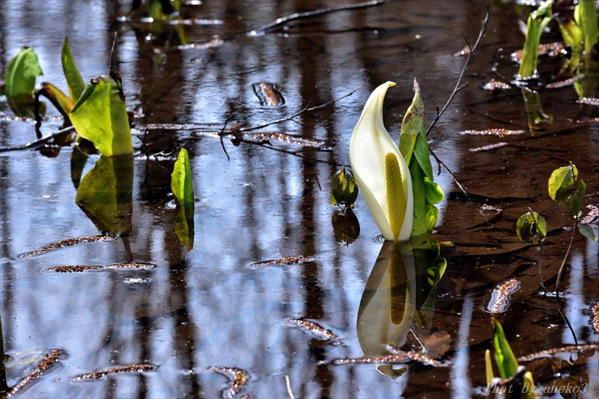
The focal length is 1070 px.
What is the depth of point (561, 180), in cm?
110.4
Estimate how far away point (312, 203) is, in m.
1.342
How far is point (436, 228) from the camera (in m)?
1.263
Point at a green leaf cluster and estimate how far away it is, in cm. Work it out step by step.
Location: (420, 166)
Edge pixels: (414, 81), (427, 230)
Span in the image = sqrt((427 - 414)**2 + (230 - 81)**2) = 150 px
Real span ~ 17.0 cm
Depth = focal length * real span / span in the image = 1070 * 17.0 / 150 = 121.3 cm
